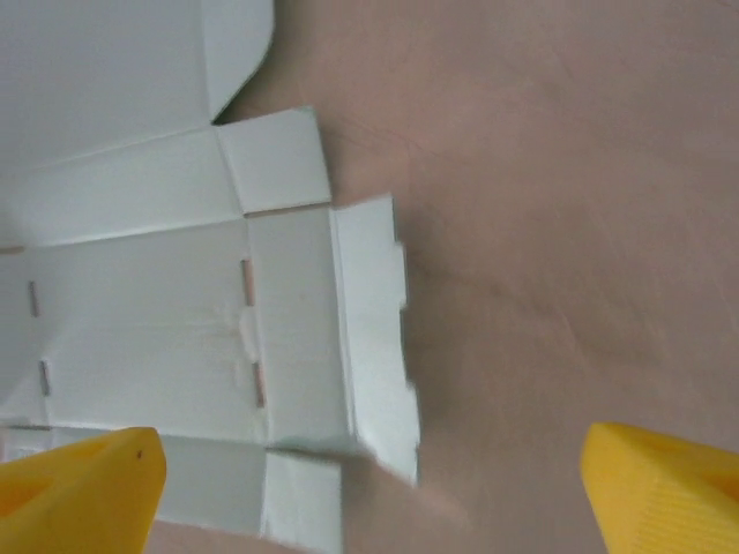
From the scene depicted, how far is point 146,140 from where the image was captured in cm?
21.0

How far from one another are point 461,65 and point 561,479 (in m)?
0.15

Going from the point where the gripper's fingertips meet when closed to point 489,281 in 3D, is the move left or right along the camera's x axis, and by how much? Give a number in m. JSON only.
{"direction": "right", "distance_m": 0.042}

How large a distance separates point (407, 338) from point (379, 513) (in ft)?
0.24

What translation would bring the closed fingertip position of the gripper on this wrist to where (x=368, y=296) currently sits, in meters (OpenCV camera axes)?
(0.000, -0.028, 0.083)

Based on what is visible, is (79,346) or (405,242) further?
(79,346)

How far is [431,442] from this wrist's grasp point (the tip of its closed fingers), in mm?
89

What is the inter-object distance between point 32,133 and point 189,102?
0.346ft

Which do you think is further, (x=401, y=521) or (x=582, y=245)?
(x=401, y=521)

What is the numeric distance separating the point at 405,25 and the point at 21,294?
0.816 feet

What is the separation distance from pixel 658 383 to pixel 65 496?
0.519 feet

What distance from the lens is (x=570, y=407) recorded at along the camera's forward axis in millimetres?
154

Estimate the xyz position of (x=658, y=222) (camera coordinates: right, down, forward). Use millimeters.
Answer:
(91, -17, 139)

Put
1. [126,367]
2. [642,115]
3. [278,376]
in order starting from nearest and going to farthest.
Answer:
1. [642,115]
2. [278,376]
3. [126,367]

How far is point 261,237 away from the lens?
0.629ft

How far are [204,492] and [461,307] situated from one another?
155 mm

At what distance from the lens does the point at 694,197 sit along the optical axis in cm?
13.5

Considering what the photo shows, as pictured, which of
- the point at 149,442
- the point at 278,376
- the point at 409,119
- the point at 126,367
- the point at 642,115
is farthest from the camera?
the point at 126,367

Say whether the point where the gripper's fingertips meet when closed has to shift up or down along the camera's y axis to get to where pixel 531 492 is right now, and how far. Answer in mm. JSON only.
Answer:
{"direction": "down", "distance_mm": 42}

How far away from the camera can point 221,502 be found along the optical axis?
0.705 ft

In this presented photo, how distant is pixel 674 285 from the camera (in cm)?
13.9

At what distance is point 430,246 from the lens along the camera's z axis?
16.6 centimetres

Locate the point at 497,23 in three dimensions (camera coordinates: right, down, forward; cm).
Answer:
(4.4, -8.5, 15.0)

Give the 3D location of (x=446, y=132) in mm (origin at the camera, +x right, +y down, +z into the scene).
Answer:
(29, -52, 160)

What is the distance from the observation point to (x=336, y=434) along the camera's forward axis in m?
0.19

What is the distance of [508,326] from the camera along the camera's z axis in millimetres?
159

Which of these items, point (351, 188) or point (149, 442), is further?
point (351, 188)
